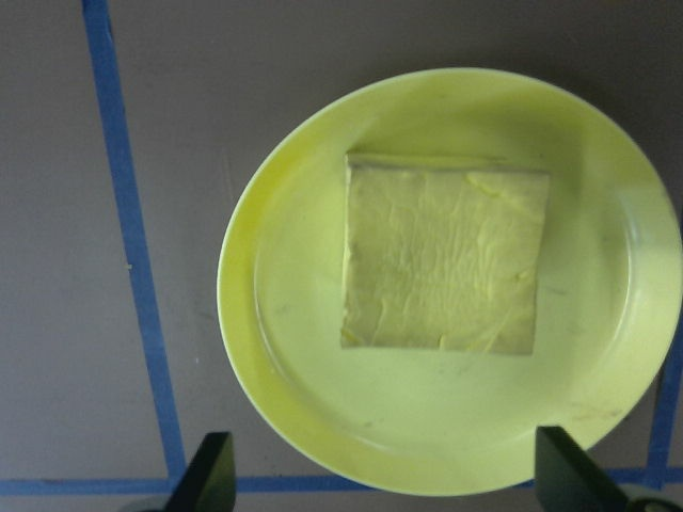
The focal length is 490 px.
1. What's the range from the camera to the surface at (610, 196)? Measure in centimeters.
19.9 centimeters
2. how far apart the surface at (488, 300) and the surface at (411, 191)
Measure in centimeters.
5.4 centimeters
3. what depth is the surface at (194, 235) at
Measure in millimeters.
214 millimeters
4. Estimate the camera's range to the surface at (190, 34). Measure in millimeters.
191 millimeters
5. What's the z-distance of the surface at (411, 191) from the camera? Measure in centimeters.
18.8 centimeters
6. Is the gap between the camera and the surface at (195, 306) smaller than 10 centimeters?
no
